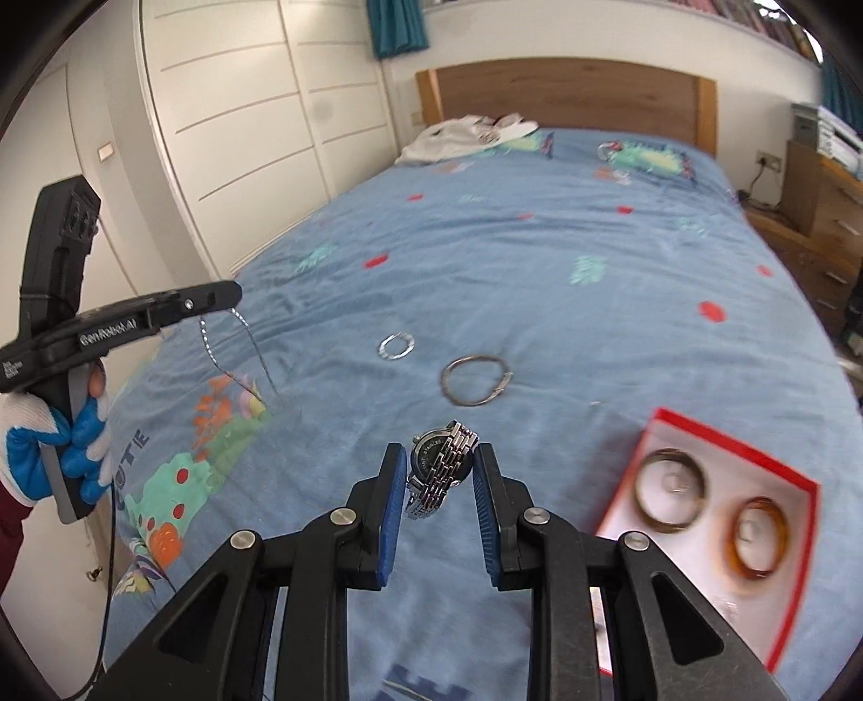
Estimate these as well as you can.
**Question:** How big is the watch at (442,456) along its longest side, in cm?
**Answer:** Approx. 3.2cm.

**Question:** For a two-finger grasp, how wide is the watch at (442,456), in cm?
**Answer:** Approx. 2.0cm.

**Question:** So how far is the watch at (442,456) from the white garment at (468,135), in cm?
**Answer:** Approx. 144.1cm.

